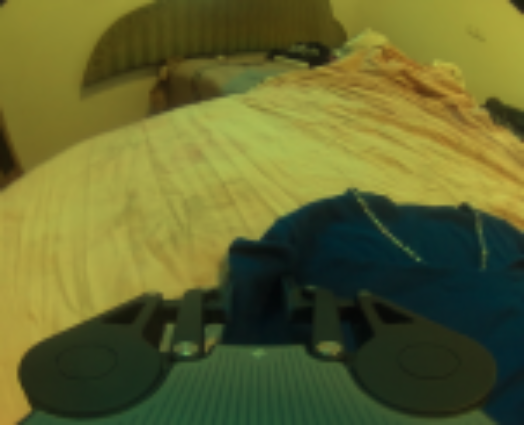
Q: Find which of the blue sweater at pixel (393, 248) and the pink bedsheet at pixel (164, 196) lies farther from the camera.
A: pink bedsheet
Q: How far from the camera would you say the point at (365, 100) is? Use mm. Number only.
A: 469
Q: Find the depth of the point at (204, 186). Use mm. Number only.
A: 224
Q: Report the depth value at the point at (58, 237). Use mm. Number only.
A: 164
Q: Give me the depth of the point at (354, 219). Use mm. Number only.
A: 195
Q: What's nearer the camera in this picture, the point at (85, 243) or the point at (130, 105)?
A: point at (85, 243)
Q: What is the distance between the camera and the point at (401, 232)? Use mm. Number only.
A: 189
